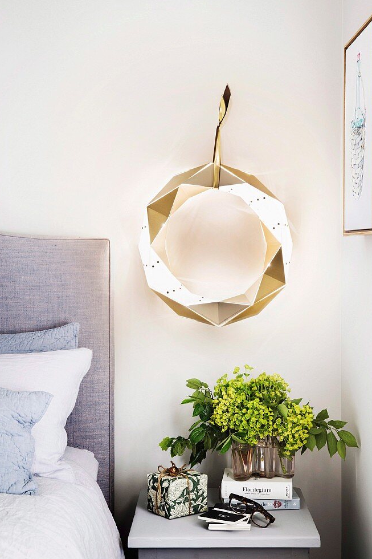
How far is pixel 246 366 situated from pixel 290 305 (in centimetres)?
34

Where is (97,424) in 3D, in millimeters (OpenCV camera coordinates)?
(-339, 554, 2081)

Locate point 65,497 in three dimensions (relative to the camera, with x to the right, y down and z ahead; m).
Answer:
(-0.34, 0.62, 1.54)

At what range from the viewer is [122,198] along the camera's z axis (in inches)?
86.7

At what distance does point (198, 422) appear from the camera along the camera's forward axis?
1997 millimetres

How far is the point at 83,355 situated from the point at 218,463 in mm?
723

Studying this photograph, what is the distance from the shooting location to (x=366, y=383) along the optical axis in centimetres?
185

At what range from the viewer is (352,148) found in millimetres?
1800

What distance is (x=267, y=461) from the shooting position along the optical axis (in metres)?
1.94

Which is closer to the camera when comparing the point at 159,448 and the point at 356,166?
the point at 356,166

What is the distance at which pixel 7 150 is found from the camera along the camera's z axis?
87.4 inches

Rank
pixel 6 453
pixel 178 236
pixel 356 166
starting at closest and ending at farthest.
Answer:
1. pixel 6 453
2. pixel 356 166
3. pixel 178 236

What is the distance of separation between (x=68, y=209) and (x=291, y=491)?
1354 mm

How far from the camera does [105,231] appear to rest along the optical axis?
2.20 metres

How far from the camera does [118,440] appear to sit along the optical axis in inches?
86.2

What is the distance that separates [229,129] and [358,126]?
1.94ft

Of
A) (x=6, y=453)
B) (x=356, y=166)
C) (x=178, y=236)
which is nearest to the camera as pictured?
(x=6, y=453)

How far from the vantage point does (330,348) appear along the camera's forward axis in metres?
2.17

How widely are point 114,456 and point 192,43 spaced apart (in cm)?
167

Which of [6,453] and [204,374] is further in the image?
[204,374]

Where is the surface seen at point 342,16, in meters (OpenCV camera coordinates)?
(0.61, -1.02, 2.16)

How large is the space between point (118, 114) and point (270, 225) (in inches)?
29.8

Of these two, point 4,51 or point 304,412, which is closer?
point 304,412
